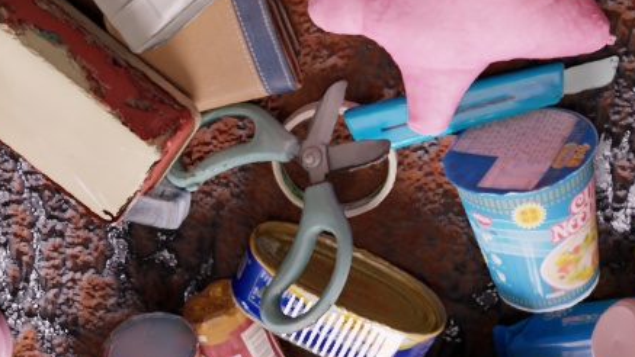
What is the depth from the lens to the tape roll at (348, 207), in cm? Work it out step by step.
Opposite edges: (270, 166), (398, 166)
Physical span across the line of sight ≈ 8.7 cm
Span in the image = 398 - 270 = 128 px
Focal length ≈ 1330 px
Depth = focal length · physical span / span in the image = 1330 · 8.7 / 128 = 90.4 cm
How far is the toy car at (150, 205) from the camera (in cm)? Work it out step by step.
Opposite edges: (119, 213), (189, 213)
Physical span across the line of sight ≈ 5.0 cm
Span in the image = 189 - 119 = 70 px
Depth = focal length · physical span / span in the image = 1330 · 5.0 / 70 = 95.0 cm
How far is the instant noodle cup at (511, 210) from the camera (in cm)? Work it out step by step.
Opposite edges: (532, 110), (532, 313)
Physical span across the line of sight ≈ 13.2 cm
Span in the image = 313 - 110 = 203 px
Depth = focal length · physical span / span in the image = 1330 · 13.2 / 203 = 86.5 cm
